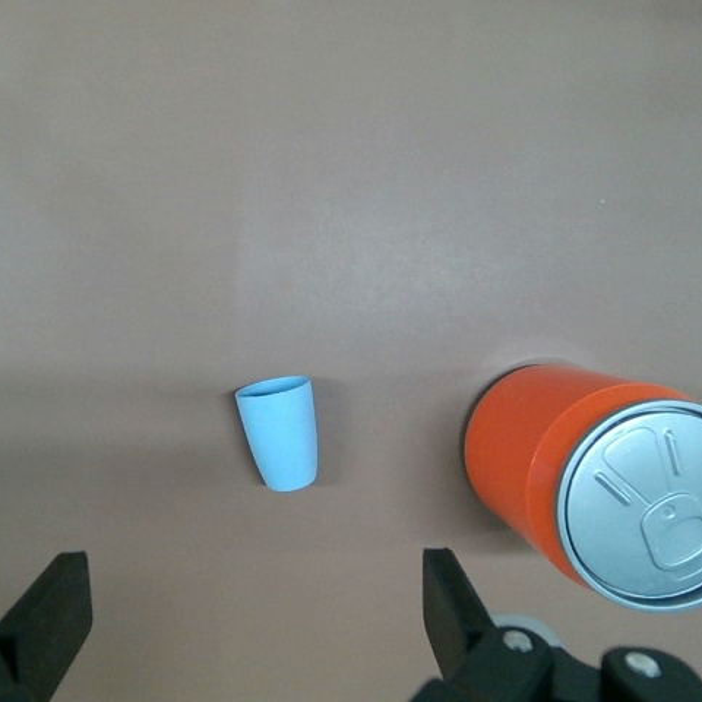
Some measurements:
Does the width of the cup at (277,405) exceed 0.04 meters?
Yes
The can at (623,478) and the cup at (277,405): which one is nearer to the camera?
The can
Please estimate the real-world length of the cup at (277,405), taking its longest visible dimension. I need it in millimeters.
118 millimeters
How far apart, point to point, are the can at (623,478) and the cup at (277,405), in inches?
11.8 inches
